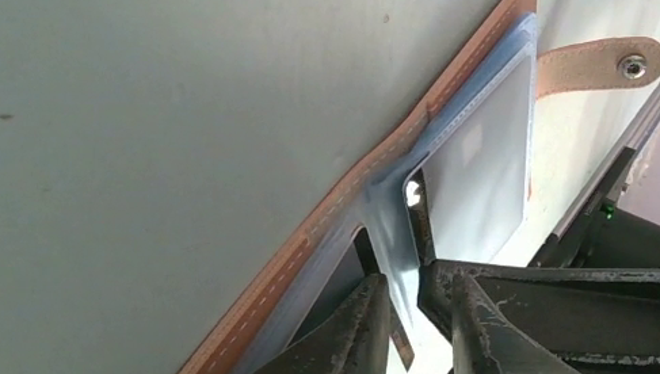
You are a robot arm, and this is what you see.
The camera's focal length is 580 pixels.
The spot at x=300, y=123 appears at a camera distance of 11 centimetres.
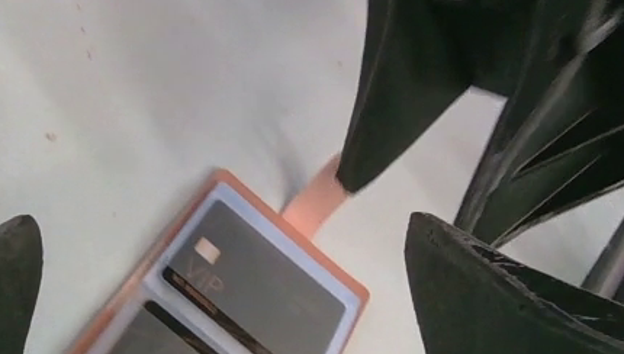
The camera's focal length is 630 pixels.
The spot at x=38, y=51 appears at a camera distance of 29 centimetres.
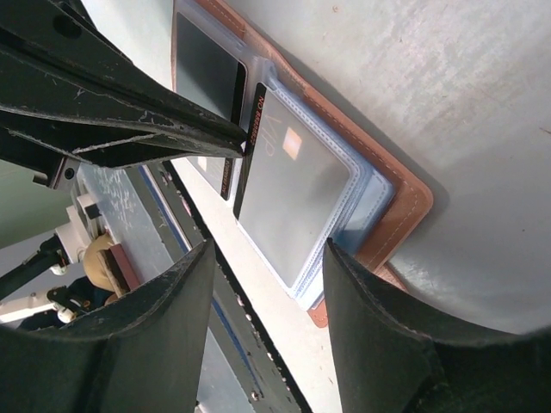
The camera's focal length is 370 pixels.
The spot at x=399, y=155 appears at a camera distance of 12 centimetres.
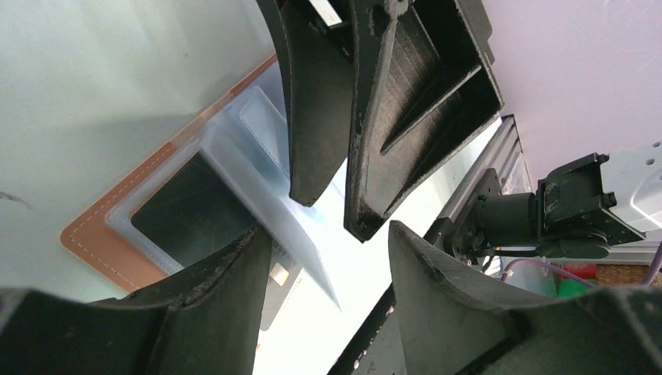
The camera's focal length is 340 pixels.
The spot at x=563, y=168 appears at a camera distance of 35 centimetres.
